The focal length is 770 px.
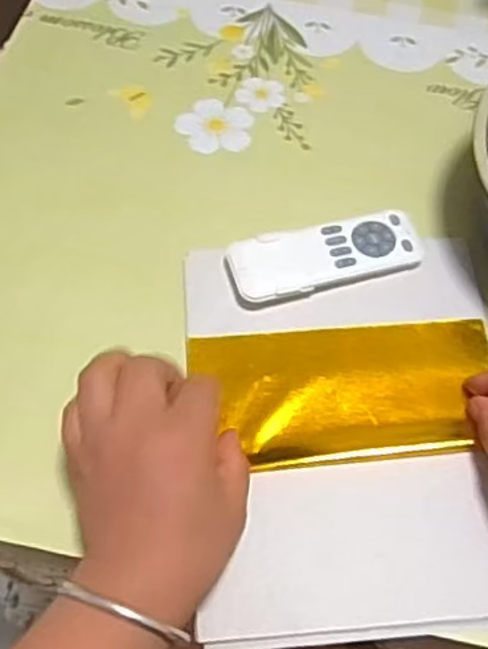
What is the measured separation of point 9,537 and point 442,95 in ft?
1.447

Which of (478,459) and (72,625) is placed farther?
(478,459)

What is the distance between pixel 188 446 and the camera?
386mm

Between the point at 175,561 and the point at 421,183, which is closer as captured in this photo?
the point at 175,561

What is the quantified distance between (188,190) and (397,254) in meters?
0.157

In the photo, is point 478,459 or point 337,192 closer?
point 478,459

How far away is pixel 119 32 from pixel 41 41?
6.2 cm

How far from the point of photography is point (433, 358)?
480 mm

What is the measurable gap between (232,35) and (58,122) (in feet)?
0.539

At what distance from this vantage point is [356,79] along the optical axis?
0.608 m

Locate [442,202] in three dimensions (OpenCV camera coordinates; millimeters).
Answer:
(143, -88, 546)

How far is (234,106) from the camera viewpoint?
590 millimetres

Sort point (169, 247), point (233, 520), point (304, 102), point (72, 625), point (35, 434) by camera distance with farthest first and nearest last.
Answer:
point (304, 102) → point (169, 247) → point (35, 434) → point (233, 520) → point (72, 625)

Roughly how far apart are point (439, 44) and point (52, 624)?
0.519 m

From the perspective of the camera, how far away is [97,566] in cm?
37.9

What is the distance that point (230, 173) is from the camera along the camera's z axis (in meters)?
0.563

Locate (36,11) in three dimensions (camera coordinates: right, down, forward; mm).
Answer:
(-169, -257, 644)

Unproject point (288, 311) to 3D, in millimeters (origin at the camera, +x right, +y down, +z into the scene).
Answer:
(29, -9, 494)

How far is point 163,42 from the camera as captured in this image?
62.8cm

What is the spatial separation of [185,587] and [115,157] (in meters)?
0.314

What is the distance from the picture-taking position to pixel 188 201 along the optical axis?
551mm

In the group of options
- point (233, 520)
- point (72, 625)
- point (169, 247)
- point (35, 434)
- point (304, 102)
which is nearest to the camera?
point (72, 625)

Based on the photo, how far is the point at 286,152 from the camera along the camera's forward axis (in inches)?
22.51
